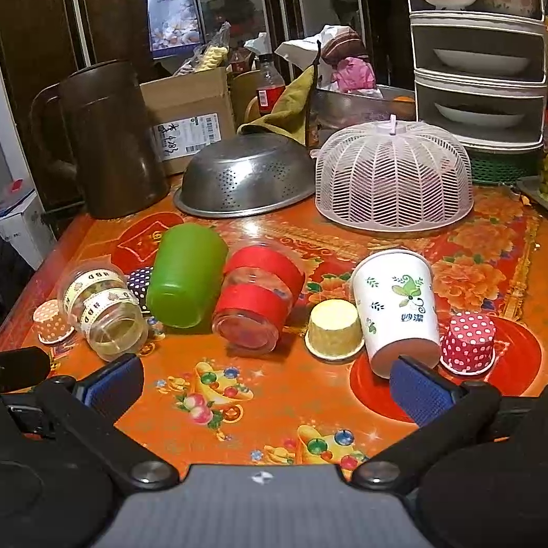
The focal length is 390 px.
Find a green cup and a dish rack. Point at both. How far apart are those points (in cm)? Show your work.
Green cup: at (183, 290), depth: about 32.7 cm
Dish rack: at (476, 2), depth: about 41.2 cm
Difference in the image plane: about 55.6 cm
Depth difference = 41.2 - 32.7 = 8.5 cm
Total distance = sqrt(difference in the image plane^2 + depth difference^2) = sqrt(55.6^2 + 8.5^2) = 56.2 cm
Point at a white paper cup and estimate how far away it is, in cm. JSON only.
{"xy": [392, 283], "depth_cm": 26.9}
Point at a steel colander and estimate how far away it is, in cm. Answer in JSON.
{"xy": [247, 175], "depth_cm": 55.5}
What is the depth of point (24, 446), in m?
0.054
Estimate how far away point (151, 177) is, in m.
0.634
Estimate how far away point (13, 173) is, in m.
1.559
